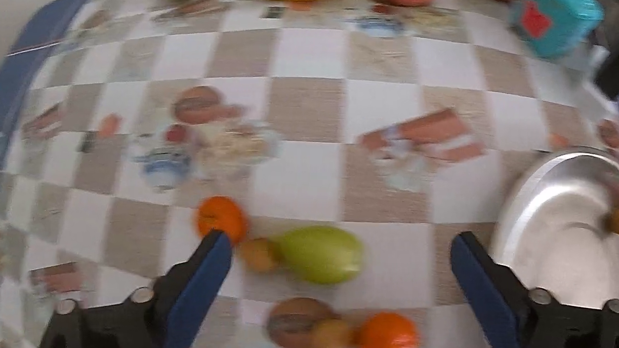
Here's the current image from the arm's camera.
(1) Give the depth of the teal box @ (554, 13) relative to the camera. (Unit: metres) No need to be exact.
Solution: 0.24
(2) What's the actual width across the green pear @ (320, 253) (metres)? No need to be exact.
Solution: 0.05
